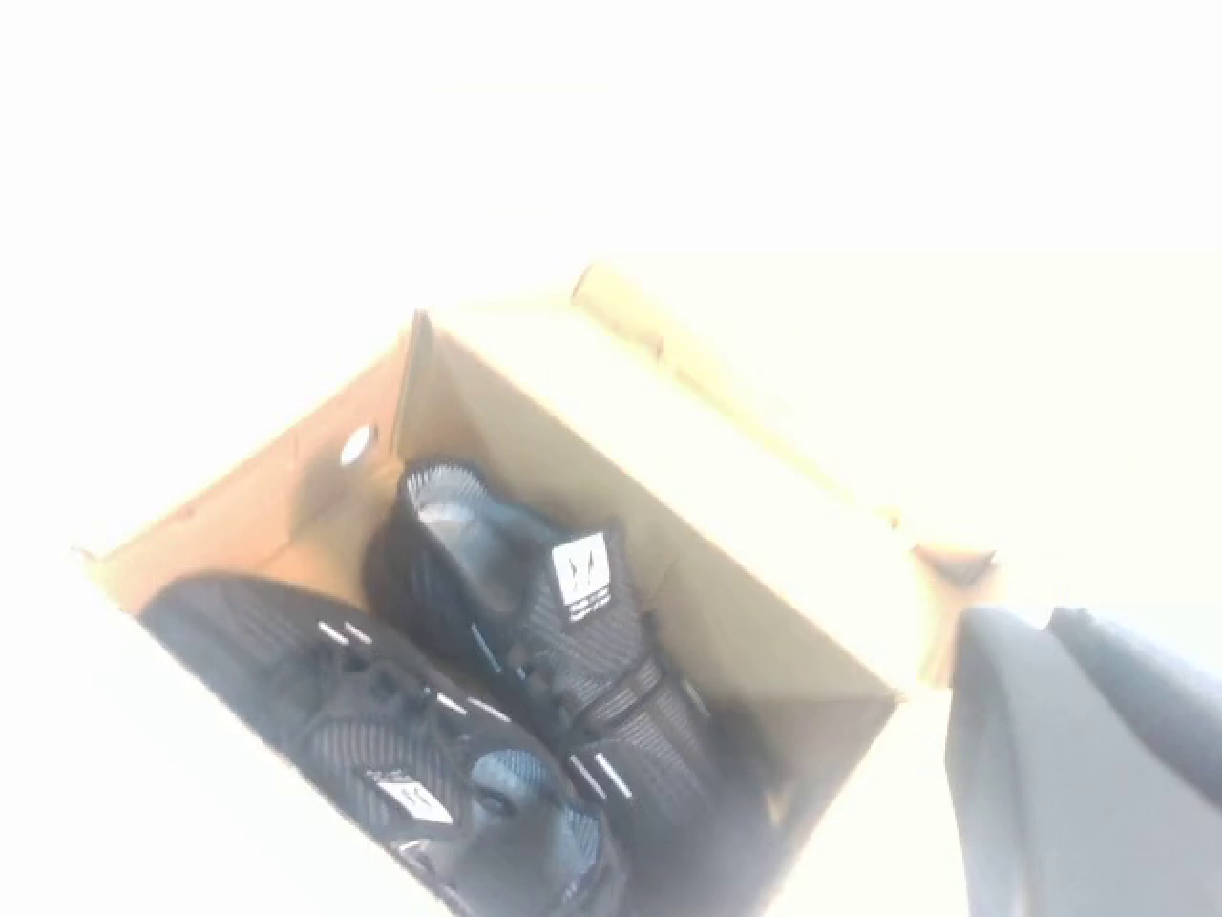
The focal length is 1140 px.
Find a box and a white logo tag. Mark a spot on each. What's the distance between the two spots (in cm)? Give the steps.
Box: at (804, 619), depth ≈ 56.1 cm
White logo tag: at (583, 572), depth ≈ 55.3 cm
Offset across the image ≈ 11.1 cm
Depth offset = 56.1 - 55.3 = 0.8 cm
Straight-line distance = sqrt(offset across the image^2 + depth offset^2) = sqrt(11.1^2 + 0.8^2) = 11.1 cm
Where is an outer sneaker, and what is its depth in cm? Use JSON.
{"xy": [451, 784], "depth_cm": 50.9}
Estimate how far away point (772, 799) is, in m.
0.601
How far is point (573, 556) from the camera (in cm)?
55.0
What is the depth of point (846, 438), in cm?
71.8
